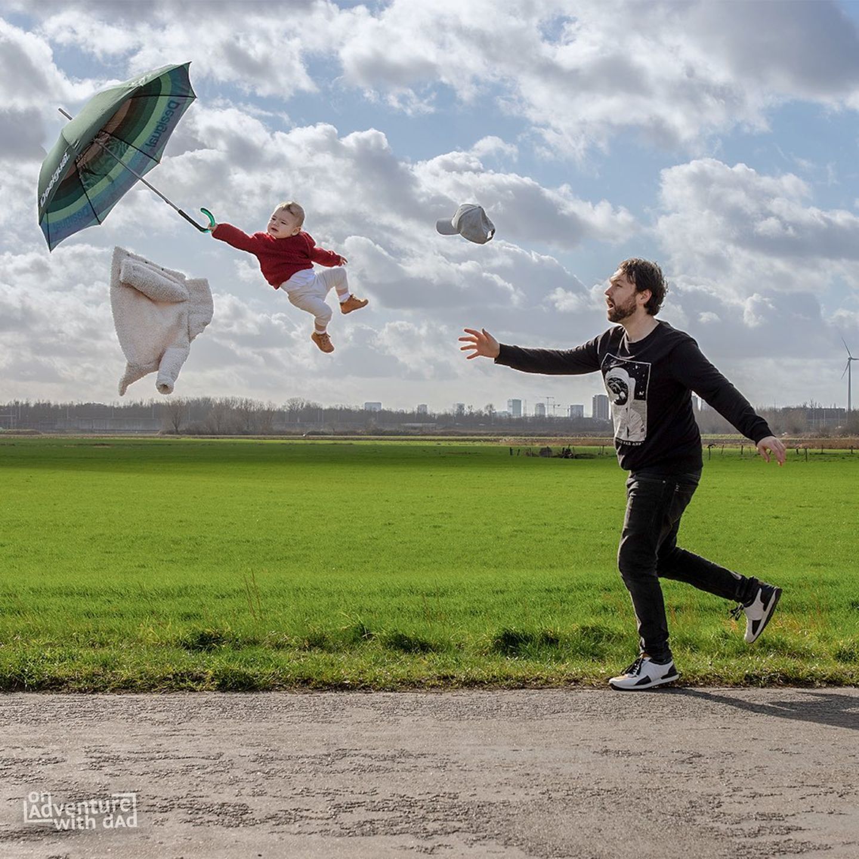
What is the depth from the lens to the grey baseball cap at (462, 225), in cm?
524.6
